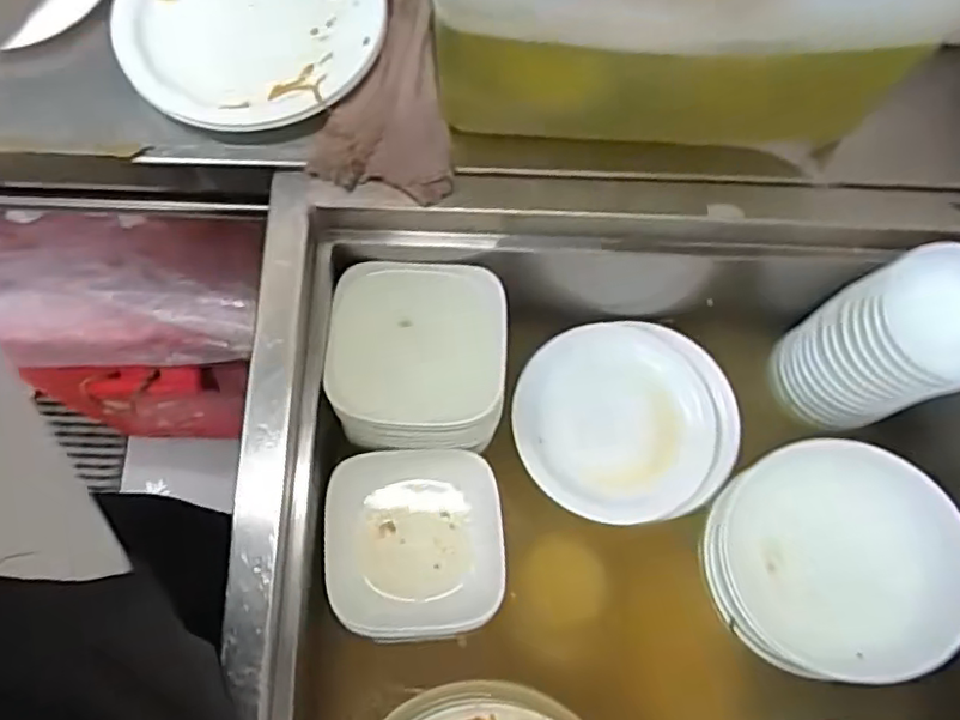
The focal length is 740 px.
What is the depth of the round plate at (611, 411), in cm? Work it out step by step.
Edges: (510, 423), (741, 423)
Actual size ≈ 22.2 cm
Size in pixels = 741 - 510 = 231 px
Depth = focal length × actual size / size in pixels = 740 × 22.2 / 231 = 71.1 cm
